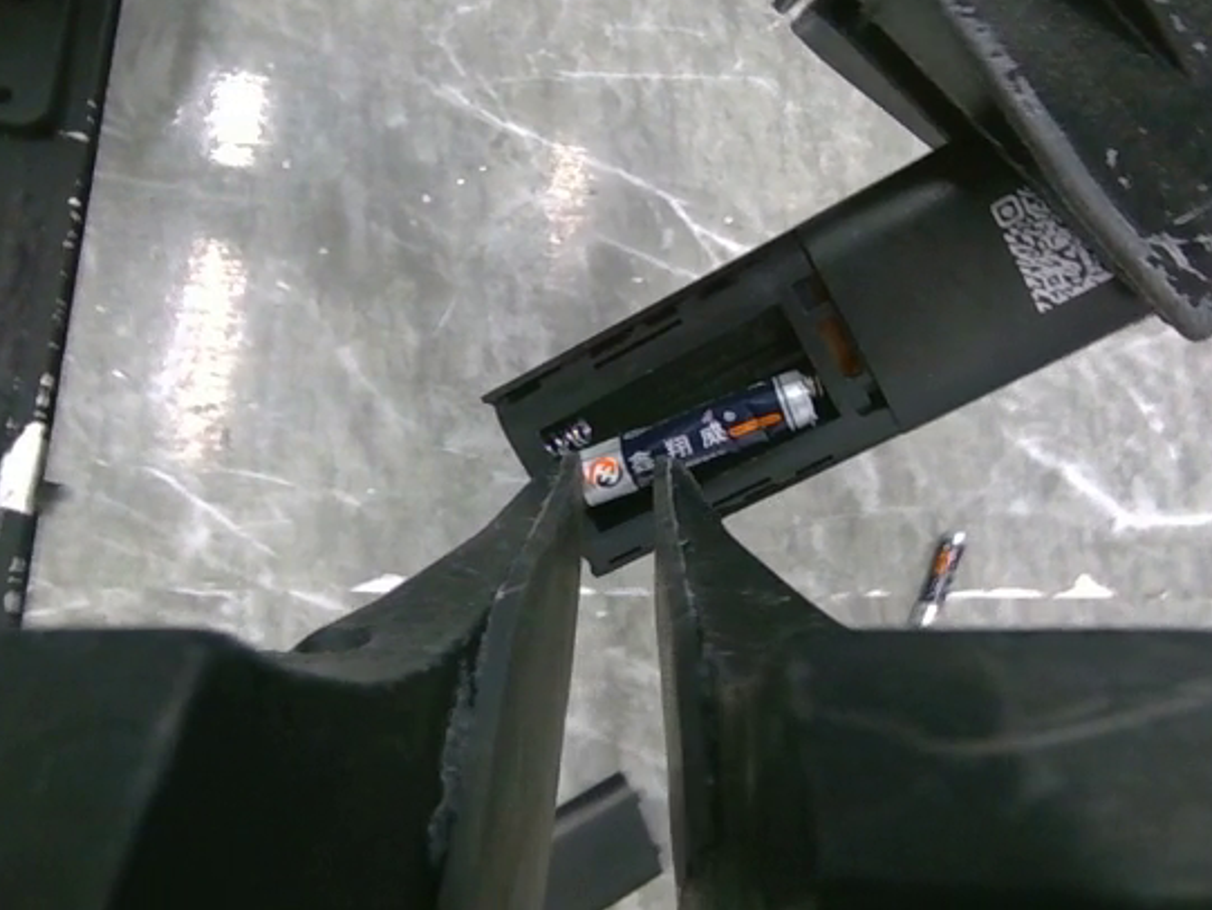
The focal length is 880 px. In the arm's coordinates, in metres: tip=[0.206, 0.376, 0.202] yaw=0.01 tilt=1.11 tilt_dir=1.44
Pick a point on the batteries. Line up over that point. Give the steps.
Batteries: pixel (704, 440)
Going straight down, the gripper lands at: (616, 480)
Gap right in the image ≈ 0.011 m
Gap up in the image ≈ 0.006 m
Image right, in the arm's axes = (cos(yaw), sin(yaw)) = (cos(0.01), sin(0.01)) = (1.000, 0.010)
Image up, in the arm's axes = (-sin(yaw), cos(yaw)) = (-0.010, 1.000)
Move = gap right × image right + gap up × image up = 0.011 × (1.000, 0.010) + 0.006 × (-0.010, 1.000) = (0.011, 0.006) m
Target = tip + move = (0.206, 0.376) + (0.011, 0.006) = (0.217, 0.382) m
Distance to move = √(0.011² + 0.006²) = 0.013 m
Already lined up (within 0.02 m)? 0.013 < 0.02, so yes
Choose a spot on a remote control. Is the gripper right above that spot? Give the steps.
Remote control: pixel (968, 276)
Going straight down, the gripper lands at: (616, 480)
Gap right in the image ≈ 0.045 m
Gap up in the image ≈ 0.030 m
Image right, in the arm's axes = (cos(yaw), sin(yaw)) = (cos(0.01), sin(0.01)) = (1.000, 0.010)
Image up, in the arm's axes = (-sin(yaw), cos(yaw)) = (-0.010, 1.000)
Move = gap right × image right + gap up × image up = 0.045 × (1.000, 0.010) + 0.030 × (-0.010, 1.000) = (0.045, 0.030) m
Target = tip + move = (0.206, 0.376) + (0.045, 0.030) = (0.251, 0.406) m
Distance to move = √(0.045² + 0.030²) = 0.054 m
Lined up (within 0.02 m)? 0.054 ≥ 0.02, so no
